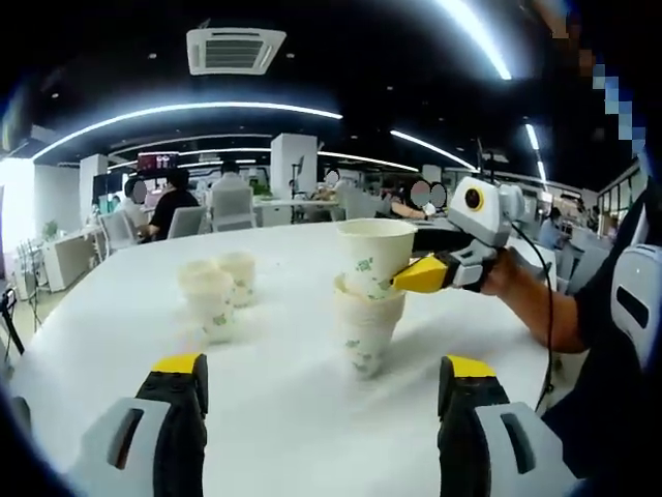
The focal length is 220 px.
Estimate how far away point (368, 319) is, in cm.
17.7
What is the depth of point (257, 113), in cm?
364.4
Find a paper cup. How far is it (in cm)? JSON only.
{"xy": [378, 245], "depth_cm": 15.7}
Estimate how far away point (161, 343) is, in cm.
23.2
